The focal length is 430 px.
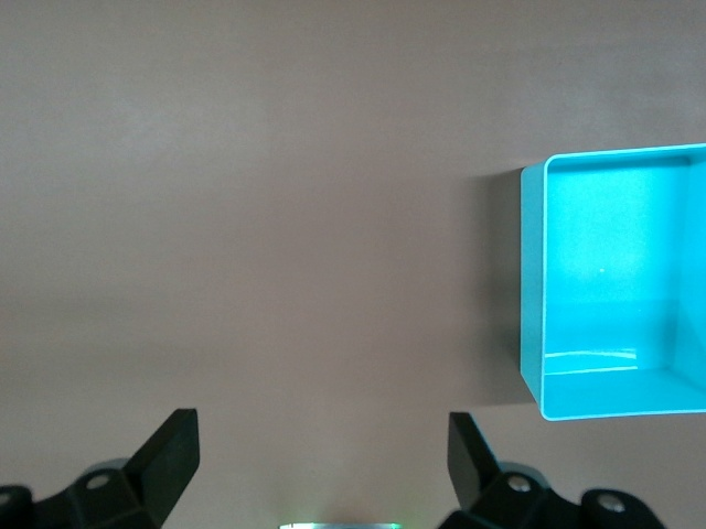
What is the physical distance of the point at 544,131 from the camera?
558 mm

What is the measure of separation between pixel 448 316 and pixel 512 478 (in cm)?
51.5

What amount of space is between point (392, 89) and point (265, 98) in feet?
0.542

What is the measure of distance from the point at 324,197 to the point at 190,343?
11.44 inches

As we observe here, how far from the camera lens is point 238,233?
0.590 metres

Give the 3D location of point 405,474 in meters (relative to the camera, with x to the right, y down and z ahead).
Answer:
(0.077, 0.324, 0.661)

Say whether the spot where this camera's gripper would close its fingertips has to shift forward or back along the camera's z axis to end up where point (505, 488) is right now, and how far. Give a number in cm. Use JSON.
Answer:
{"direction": "back", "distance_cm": 6.1}

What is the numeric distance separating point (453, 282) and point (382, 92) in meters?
0.274

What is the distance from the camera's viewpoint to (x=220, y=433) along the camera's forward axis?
65.2 centimetres

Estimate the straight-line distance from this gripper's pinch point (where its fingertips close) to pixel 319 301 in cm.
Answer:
44.6

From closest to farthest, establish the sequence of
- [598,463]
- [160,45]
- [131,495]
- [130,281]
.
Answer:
[131,495]
[160,45]
[130,281]
[598,463]

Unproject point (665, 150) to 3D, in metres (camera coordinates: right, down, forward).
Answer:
(0.344, -0.129, 0.468)

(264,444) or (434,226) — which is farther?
(264,444)

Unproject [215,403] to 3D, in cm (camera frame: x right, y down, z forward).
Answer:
(-21.1, 20.8, 64.2)

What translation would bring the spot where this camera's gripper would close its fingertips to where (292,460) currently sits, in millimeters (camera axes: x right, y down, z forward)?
(-87, 241, 495)

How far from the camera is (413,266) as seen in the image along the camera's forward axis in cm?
59.6

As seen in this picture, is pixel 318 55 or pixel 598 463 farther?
pixel 598 463

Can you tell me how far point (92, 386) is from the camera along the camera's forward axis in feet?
2.096

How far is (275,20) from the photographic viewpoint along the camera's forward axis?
53.5 centimetres

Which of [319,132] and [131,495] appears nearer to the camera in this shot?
[131,495]

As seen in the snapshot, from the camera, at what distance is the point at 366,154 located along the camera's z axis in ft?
1.860

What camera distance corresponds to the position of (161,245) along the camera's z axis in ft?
1.951

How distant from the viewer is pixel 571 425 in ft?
2.100

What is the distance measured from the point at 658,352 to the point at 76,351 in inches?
33.68

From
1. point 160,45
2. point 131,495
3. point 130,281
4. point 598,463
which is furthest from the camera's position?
point 598,463

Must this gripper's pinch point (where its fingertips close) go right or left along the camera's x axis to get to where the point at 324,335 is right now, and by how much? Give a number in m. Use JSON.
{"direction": "left", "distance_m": 0.034}
